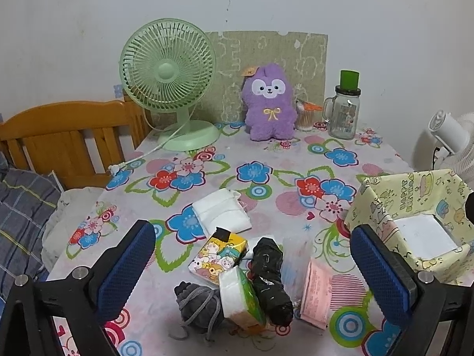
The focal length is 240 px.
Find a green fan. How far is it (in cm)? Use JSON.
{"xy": [169, 59], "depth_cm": 45.0}
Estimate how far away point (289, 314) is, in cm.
20.6
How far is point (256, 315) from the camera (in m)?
0.193
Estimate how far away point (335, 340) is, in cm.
19.5
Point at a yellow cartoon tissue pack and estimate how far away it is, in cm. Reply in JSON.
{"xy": [223, 250], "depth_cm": 28.4}
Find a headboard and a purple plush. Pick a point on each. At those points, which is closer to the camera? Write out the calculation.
Headboard: at (49, 130), depth ≈ 69.0 cm
Purple plush: at (267, 92), depth ≈ 62.1 cm
Depths: 62.1 < 69.0
Closer: purple plush
